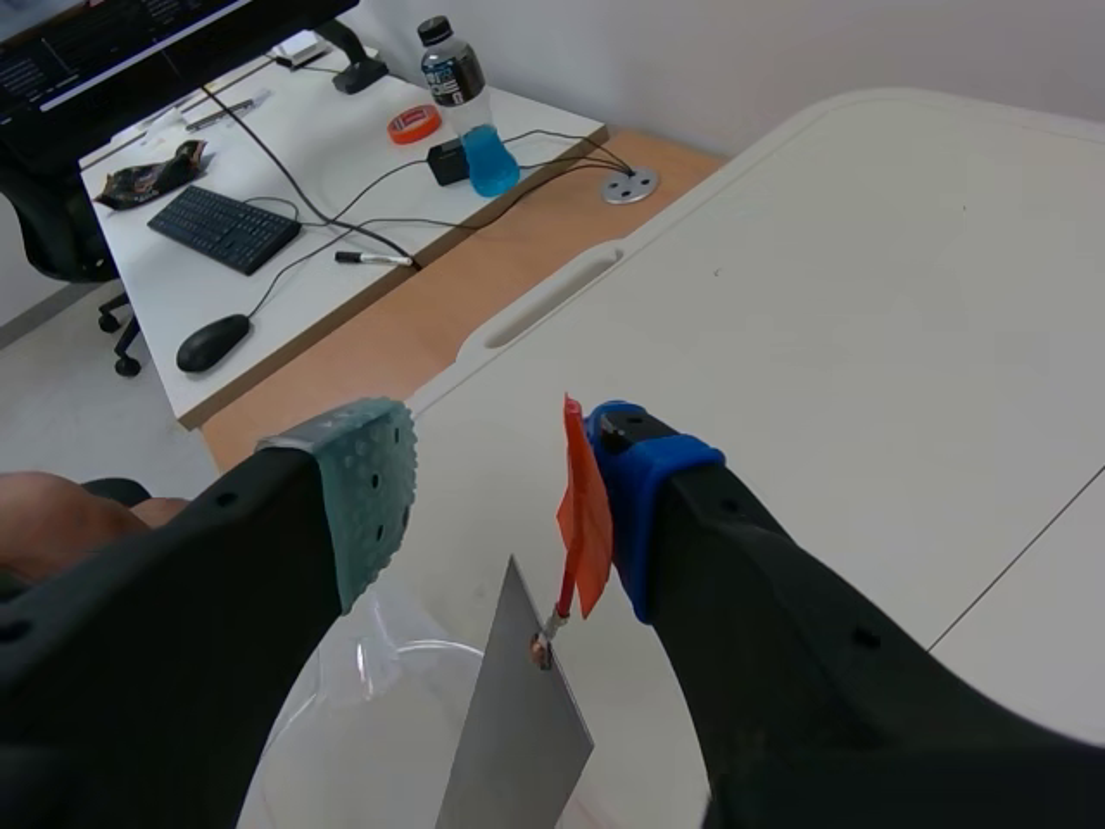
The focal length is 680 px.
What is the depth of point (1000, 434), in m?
0.274
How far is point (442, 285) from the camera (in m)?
0.834
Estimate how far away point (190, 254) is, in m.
1.087
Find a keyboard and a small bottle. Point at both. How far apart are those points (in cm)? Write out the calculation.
Keyboard: at (225, 228), depth ~ 107.0 cm
Small bottle: at (451, 64), depth ~ 78.9 cm
Gap across the image ~ 42.4 cm
Depth gap = 107.0 - 78.9 = 28.1 cm
Straight-line distance = sqrt(gap across the image**2 + depth gap**2) = sqrt(42.4**2 + 28.1**2) = 50.9 cm
